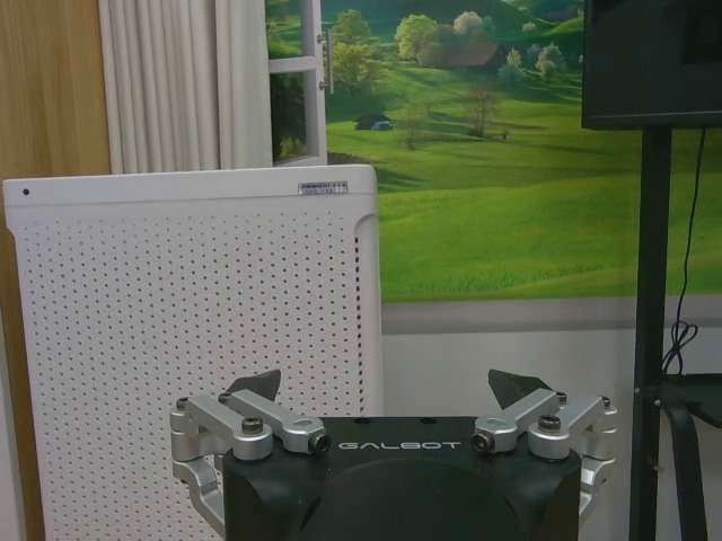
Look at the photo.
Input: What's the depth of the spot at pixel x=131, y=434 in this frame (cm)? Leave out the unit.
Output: 69.1
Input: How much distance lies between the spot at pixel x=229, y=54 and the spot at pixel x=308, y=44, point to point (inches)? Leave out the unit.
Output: 8.5
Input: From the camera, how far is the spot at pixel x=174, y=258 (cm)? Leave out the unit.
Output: 65.5
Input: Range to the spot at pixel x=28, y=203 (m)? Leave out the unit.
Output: 0.657
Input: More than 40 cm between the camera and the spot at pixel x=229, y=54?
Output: Yes
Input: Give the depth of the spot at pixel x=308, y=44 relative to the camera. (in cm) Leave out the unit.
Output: 110.0
